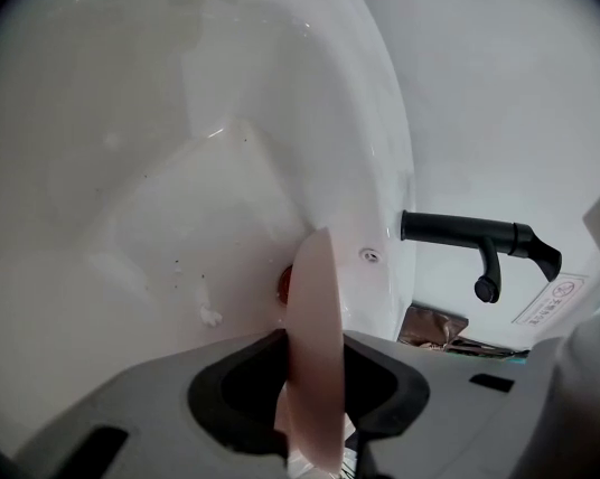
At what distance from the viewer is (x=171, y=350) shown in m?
0.112

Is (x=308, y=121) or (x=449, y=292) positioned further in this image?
(x=449, y=292)

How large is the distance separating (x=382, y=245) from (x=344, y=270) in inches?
3.53

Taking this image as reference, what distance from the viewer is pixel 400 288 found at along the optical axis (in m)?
0.293

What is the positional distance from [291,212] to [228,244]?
9.3 cm

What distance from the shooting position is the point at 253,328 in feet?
0.619

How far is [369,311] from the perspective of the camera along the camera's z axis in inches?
12.93

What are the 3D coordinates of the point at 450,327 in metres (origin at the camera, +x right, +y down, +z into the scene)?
(0.480, 0.276, 0.387)

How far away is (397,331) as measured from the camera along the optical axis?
0.388 m

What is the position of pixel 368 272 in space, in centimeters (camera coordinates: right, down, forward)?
(10.7, 5.1, 24.7)

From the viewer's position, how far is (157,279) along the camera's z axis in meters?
0.107

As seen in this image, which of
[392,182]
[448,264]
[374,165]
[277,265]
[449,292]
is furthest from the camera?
[449,292]

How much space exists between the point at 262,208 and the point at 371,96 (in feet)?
0.499

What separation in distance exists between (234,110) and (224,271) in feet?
0.505

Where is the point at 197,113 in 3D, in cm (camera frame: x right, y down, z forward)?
(-8.4, -10.4, 11.0)

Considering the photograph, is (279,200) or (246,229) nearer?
(246,229)

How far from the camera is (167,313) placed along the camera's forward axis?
112mm

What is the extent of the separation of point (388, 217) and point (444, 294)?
0.405 meters

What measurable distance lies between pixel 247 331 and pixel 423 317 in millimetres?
540

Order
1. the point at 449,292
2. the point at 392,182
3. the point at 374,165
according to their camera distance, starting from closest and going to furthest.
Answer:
the point at 374,165, the point at 392,182, the point at 449,292

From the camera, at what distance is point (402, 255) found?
249 mm

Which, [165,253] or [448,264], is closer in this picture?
[165,253]

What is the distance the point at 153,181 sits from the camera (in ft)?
0.329
